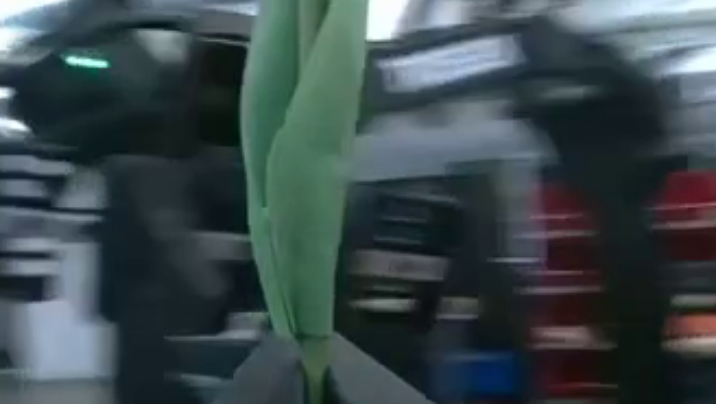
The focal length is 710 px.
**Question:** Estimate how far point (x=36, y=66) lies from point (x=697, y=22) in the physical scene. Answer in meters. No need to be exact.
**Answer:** 4.6 meters

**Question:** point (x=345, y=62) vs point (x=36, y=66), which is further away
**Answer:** point (x=36, y=66)

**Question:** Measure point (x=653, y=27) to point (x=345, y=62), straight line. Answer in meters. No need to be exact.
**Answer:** 4.6 meters

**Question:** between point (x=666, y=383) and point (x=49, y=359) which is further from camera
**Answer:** point (x=49, y=359)

